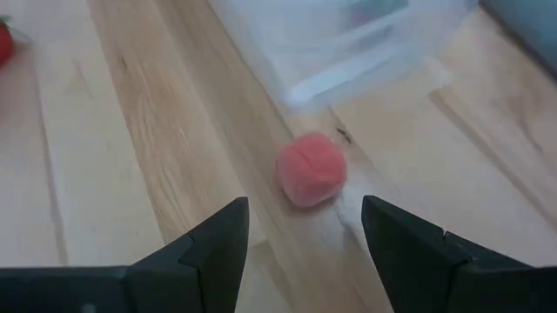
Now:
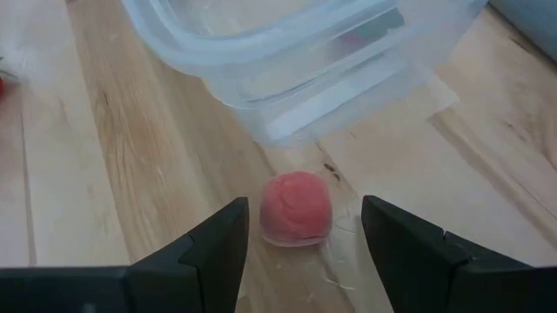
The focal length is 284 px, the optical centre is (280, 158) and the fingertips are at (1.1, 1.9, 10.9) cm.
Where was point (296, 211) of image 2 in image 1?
[313, 172]
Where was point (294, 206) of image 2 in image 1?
[311, 167]
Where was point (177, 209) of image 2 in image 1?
[200, 165]
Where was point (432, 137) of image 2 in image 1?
[432, 111]
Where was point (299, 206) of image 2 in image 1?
[315, 167]
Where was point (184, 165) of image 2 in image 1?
[206, 126]
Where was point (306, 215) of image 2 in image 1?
[322, 175]
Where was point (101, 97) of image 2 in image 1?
[119, 63]
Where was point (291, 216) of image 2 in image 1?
[308, 177]
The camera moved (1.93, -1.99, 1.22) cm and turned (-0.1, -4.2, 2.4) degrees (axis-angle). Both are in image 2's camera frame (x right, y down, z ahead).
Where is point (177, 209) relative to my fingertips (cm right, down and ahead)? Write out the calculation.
Same point in image 1: (200, 165)
Lens distortion: small
Corrected for the turn = (200, 165) rotated by (0.1, 4.2, -2.4) degrees = (222, 167)
Disparity in x = 222 - 177 = 45 px
Pixels from centre = 222 - 280 = -58 px
Depth = (focal length * move right - pixels from centre * move ahead) / disparity = (284 * 1.93 - (-58) * 1.22) / 45 = (548.12 - (-70.76)) / 45 = 618.88 / 45 = 13.8 cm
Right of the camera = (x - centre x) * depth / focal length = (177 - 280) * 13.8 / 284 = -5.0 cm
Down from the camera = (y - centre y) * depth / focal length = (209 - 158) * 13.8 / 284 = 2.5 cm
From the fingertips = (right, down, depth) - fingertips = (-5.0, 2.5, 13.8) - (1.1, 1.9, 10.9) = (-6.1, 0.6, 2.9) cm
Between the fingers? no
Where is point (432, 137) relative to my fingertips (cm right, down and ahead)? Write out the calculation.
Same point in image 1: (432, 111)
Lens distortion: small
Corrected for the turn = (432, 111) rotated by (0.1, 4.2, -2.4) degrees = (458, 101)
Disparity in y = 101 - 137 = -36 px
Pixels from centre = 101 - 158 = -57 px
Depth = (focal length * move down - pixels from centre * move ahead) / disparity = (284 * (-1.99) - (-57) * 1.22) / (-36) = (-565.16 - (-69.54)) / (-36) = -495.62 / (-36) = 13.8 cm
Right of the camera = (x - centre x) * depth / focal length = (432 - 280) * 13.8 / 284 = 7.4 cm
Down from the camera = (y - centre y) * depth / focal length = (137 - 158) * 13.8 / 284 = -1.0 cm
From the fingertips = (right, down, depth) - fingertips = (7.4, -1.0, 13.8) - (1.1, 1.9, 10.9) = (6.3, -2.9, 2.9) cm
Between the fingers? no
